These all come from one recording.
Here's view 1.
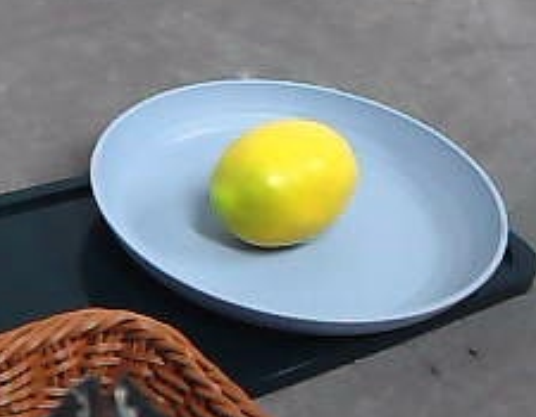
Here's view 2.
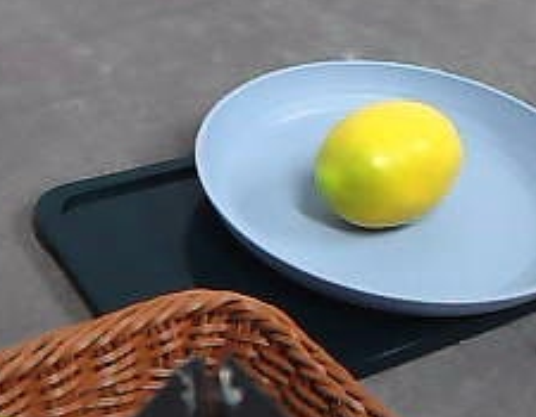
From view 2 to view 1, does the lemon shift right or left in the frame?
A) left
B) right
A)
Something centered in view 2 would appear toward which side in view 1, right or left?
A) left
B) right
A)
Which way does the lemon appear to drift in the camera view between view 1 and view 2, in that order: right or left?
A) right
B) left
A)
